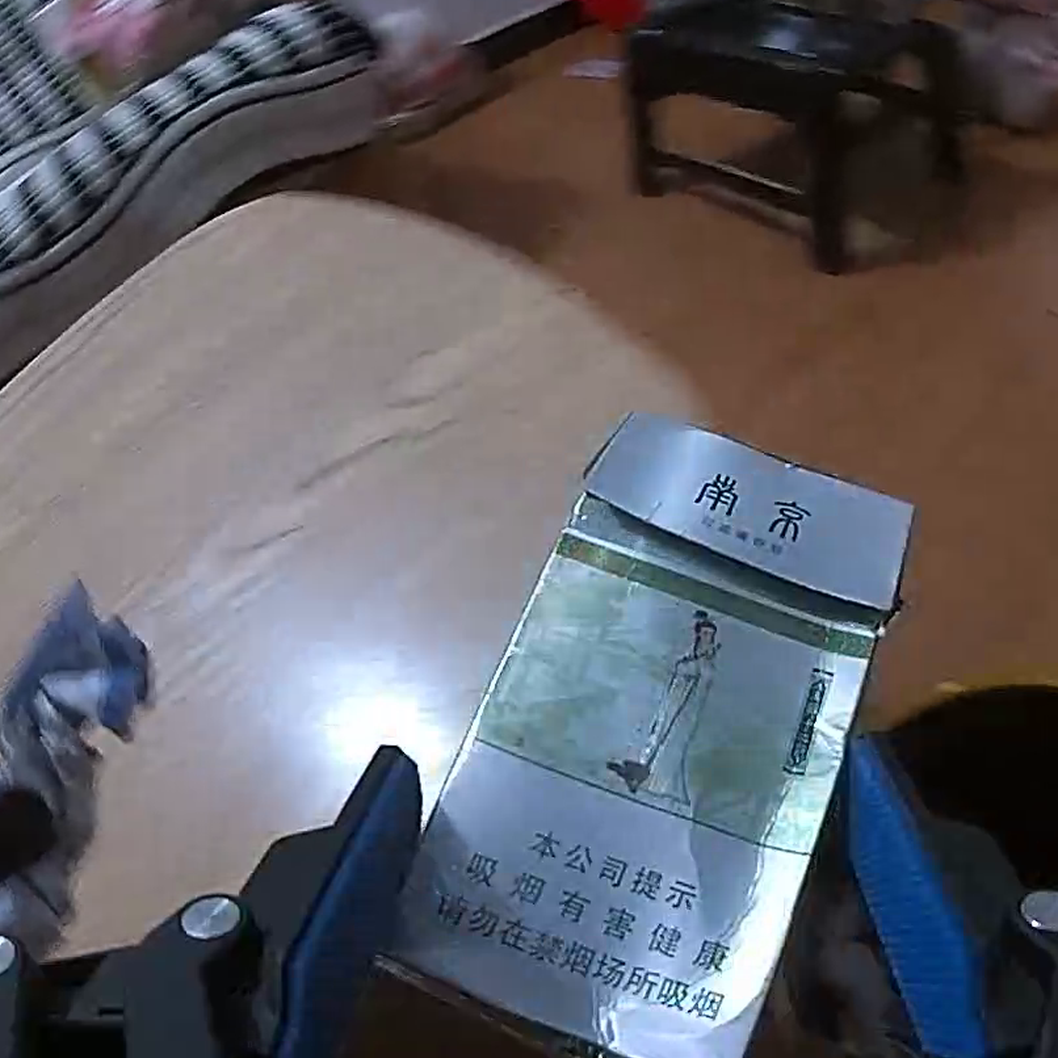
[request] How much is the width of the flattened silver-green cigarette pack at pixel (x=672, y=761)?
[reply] Close to 5.6 centimetres.
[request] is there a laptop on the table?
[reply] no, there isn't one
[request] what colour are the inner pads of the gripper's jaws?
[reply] blue
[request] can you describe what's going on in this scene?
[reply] a gripper with two jaws is positioned around a silver and green cigarette pack with chinese writing, by a light wood-look table. a crumpled bluish-grey item sits on the left, and a dark stool stands on the brown floor behind. there's also something with black and white stripes at the upper left.
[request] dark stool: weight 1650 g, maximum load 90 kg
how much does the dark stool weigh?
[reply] 1650 g
